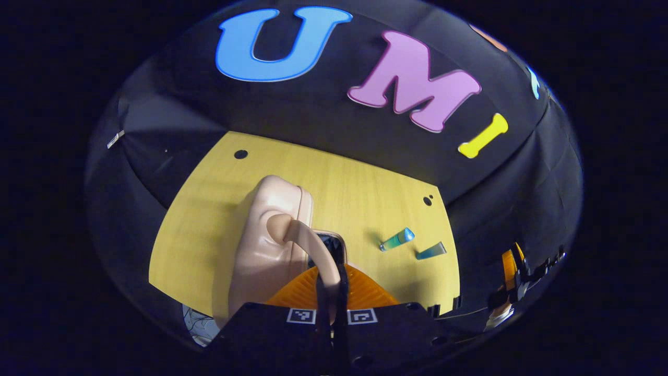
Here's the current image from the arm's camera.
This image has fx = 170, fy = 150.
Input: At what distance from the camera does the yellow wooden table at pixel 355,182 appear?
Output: The camera is 663 mm from the yellow wooden table at pixel 355,182.
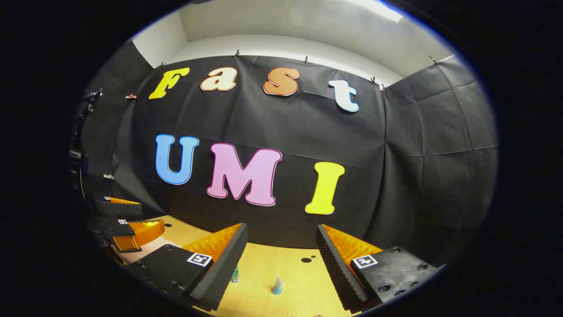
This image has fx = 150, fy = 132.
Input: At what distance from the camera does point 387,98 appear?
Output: The camera is 762 mm from point 387,98.
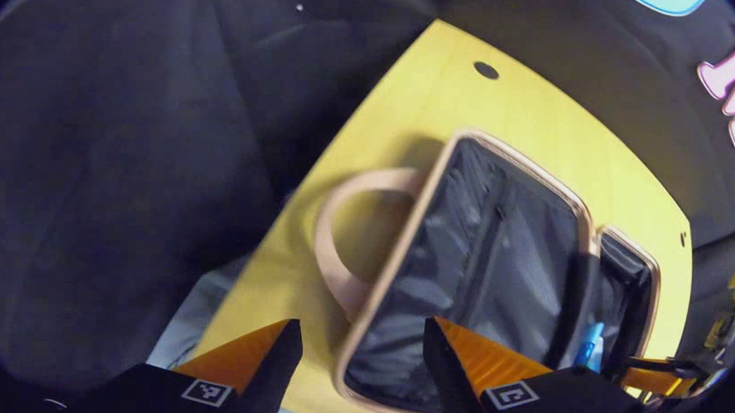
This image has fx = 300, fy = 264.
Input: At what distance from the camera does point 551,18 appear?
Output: The camera is 357 mm from point 551,18.
